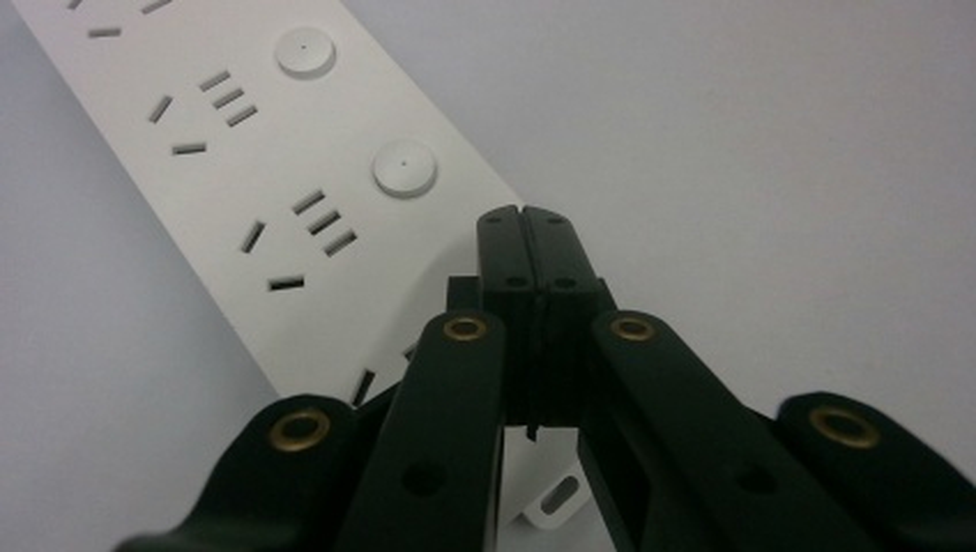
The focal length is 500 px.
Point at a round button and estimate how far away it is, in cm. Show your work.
Location: (403, 169)
Edge pixels: (374, 170), (436, 170)
Span in pixels = 436 - 374 = 62 px
Real span: about 1.4 cm
Distance from the camera = focal length * real span / span in pixels = 500 * 1.4 / 62 = 11.3 cm
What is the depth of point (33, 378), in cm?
12.6
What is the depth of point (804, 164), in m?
0.157
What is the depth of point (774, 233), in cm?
14.9
